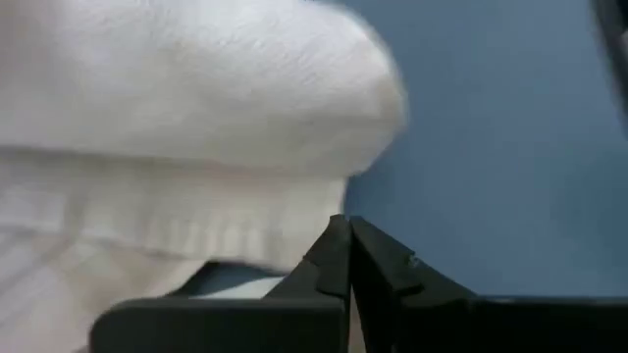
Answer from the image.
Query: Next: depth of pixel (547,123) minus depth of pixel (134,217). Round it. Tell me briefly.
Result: My estimate is 0.04m.
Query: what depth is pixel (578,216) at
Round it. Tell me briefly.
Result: Roughly 0.15m from the viewpoint.
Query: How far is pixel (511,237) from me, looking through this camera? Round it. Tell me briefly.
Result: The depth is 0.14m.
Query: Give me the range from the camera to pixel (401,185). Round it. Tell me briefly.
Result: It's roughly 0.15m from the lens.
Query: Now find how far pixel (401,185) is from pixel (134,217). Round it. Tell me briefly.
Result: I'd say 0.12m.
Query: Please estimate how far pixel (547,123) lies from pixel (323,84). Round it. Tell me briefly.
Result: That's roughly 0.15m.
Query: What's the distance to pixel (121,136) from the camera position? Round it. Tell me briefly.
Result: I'd estimate 0.11m.
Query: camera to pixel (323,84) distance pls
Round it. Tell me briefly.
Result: 0.10m or so.
